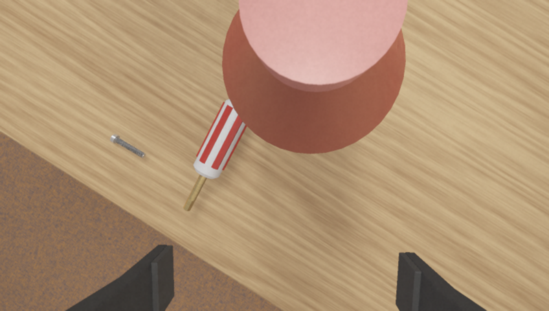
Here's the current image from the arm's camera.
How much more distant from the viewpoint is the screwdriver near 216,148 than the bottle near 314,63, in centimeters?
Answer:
17.4
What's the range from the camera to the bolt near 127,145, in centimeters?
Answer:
25.3
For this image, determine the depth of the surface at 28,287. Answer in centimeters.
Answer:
134.0
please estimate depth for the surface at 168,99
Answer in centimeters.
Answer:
25.2
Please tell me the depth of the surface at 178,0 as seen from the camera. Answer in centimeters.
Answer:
24.3
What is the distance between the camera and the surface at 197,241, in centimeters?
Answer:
26.3
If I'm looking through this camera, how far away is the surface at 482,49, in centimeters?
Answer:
22.6
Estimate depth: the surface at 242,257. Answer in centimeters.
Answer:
26.0
